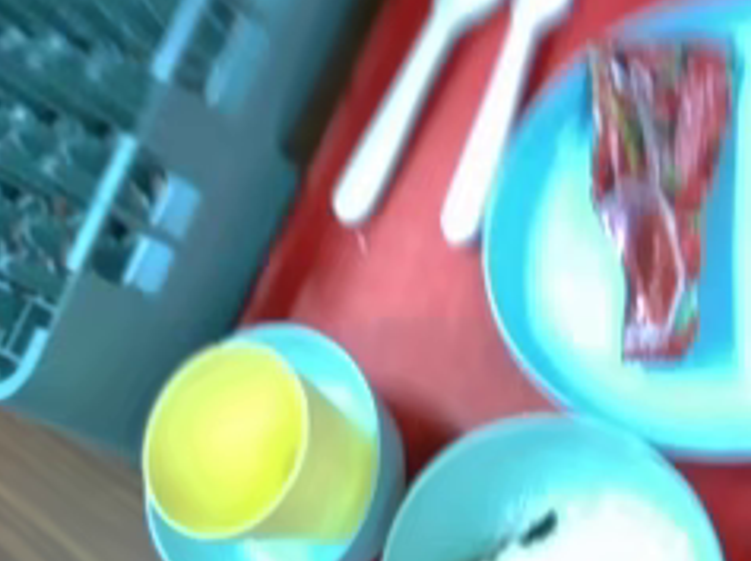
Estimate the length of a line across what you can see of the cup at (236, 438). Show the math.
Physical span ≈ 9.1 cm
Edges: (147, 437), (375, 442)
Span in pixels = √((375 − 147)² + (442 − 437)²) = 228 px
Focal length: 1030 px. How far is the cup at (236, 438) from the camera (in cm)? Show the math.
Depth = focal length × physical span / span in pixels = 1030 × 9.1 / 228 = 41.1 cm
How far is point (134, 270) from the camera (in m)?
0.482
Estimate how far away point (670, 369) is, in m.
0.385
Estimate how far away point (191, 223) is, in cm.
49.3
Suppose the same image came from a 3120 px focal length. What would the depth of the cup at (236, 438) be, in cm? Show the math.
Depth = focal length × physical span / span in pixels = 3120 × 9.1 / 228 = 124.5 cm
